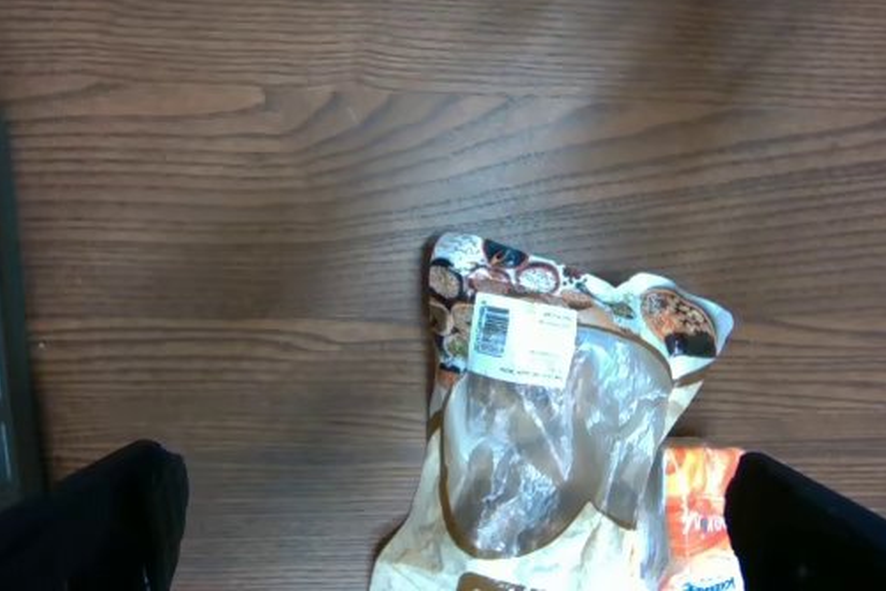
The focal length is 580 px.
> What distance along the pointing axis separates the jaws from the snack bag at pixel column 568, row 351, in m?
0.157 meters.
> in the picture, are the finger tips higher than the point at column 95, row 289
No.
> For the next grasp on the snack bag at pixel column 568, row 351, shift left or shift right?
Right, that's it.
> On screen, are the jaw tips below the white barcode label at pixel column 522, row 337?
Yes.
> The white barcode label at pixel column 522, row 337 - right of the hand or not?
Yes
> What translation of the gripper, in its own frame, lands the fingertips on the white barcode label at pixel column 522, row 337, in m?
The gripper should go 0.034 meters right, 0.073 meters down and 0.160 meters forward.
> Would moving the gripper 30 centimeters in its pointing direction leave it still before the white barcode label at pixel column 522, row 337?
No
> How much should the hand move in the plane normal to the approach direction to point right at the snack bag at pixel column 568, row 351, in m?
The sideways and vertical offset from the gripper's axis to the snack bag at pixel column 568, row 351 is 0.055 meters right and 0.079 meters down.
